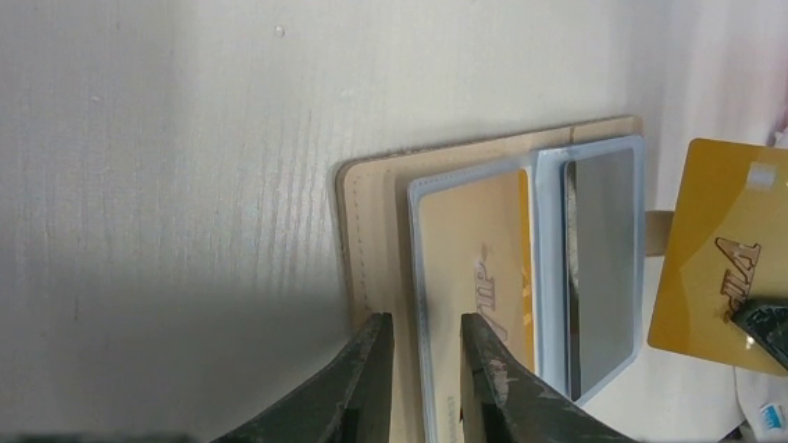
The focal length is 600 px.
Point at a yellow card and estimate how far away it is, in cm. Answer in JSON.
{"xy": [760, 195], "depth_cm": 21.5}
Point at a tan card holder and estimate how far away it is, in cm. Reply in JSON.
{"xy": [373, 184], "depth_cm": 14.5}
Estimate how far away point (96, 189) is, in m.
0.10
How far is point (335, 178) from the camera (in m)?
0.14
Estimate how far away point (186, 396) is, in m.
0.12
